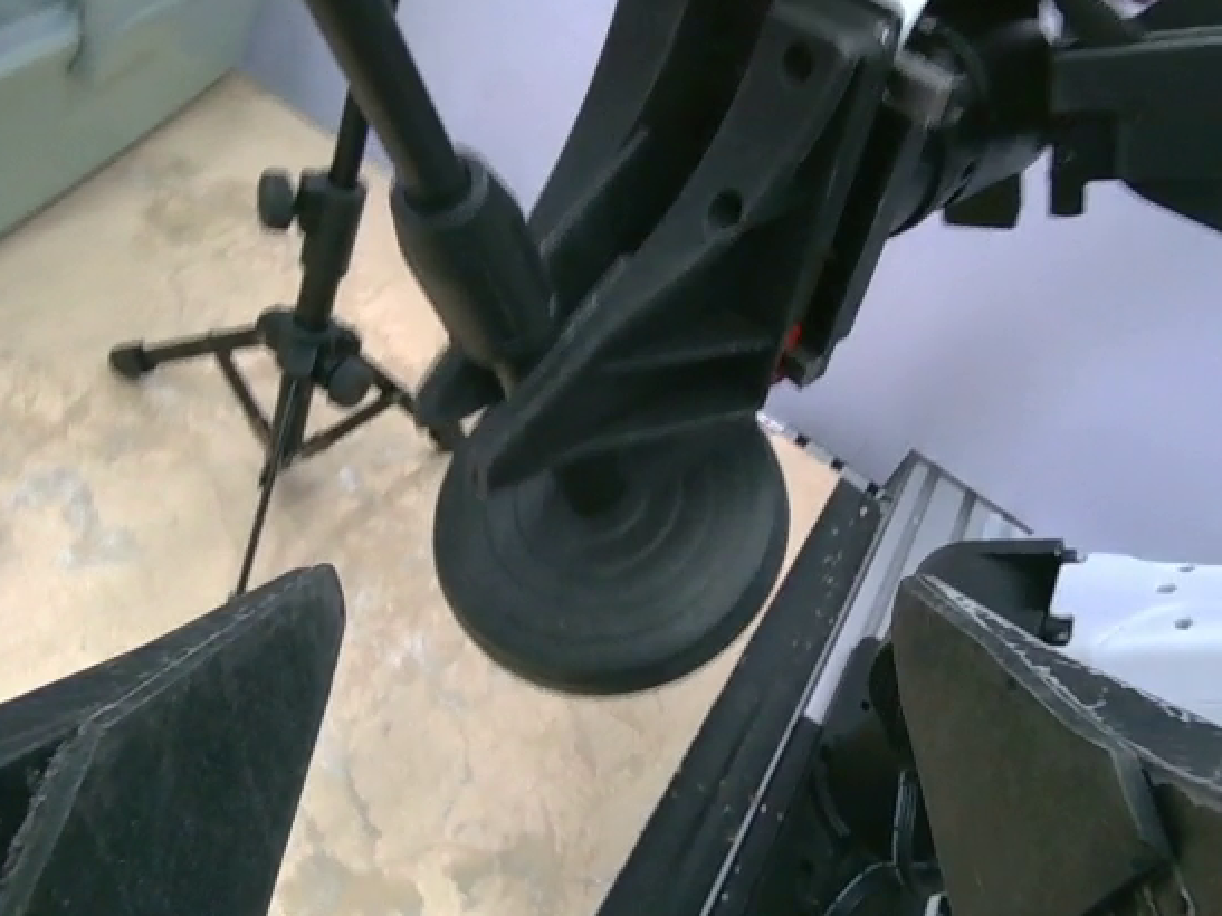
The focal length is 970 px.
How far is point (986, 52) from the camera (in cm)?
25.6
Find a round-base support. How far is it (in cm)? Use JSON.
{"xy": [599, 602], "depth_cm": 27.0}
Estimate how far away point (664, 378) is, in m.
0.234
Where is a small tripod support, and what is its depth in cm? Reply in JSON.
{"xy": [311, 204], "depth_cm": 34.9}
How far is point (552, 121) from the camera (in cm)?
68.0
